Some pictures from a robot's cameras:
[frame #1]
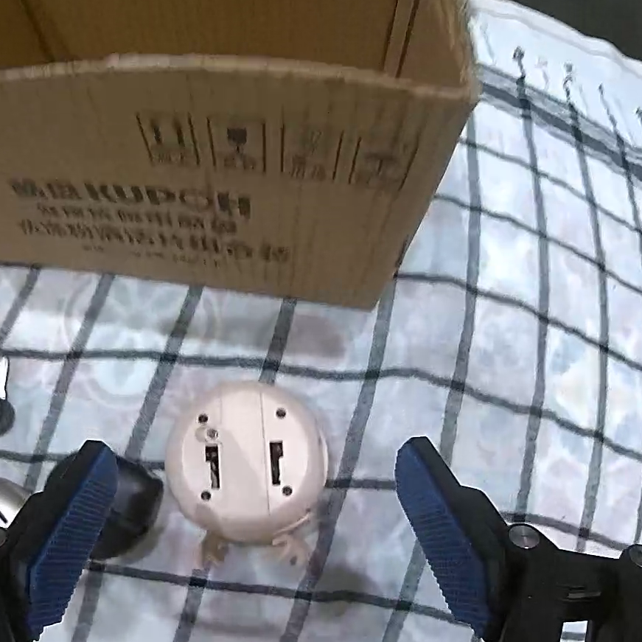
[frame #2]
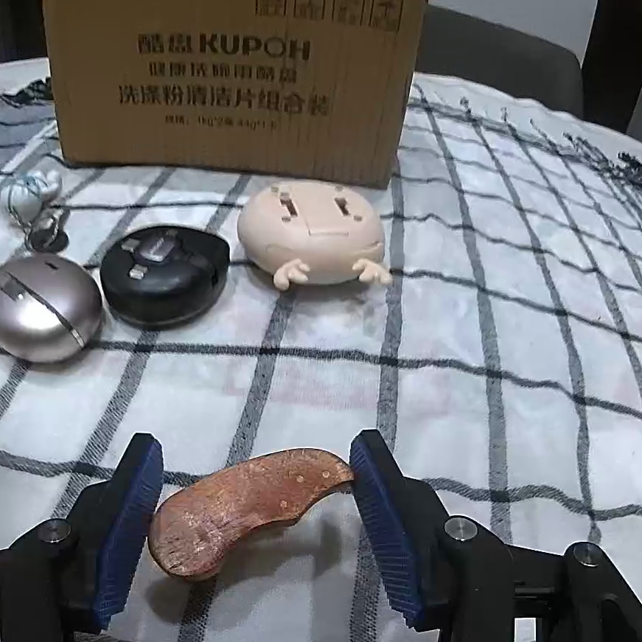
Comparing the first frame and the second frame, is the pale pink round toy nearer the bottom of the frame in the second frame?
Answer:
No.
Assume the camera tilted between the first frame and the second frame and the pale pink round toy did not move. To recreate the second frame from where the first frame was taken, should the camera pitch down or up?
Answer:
Down.
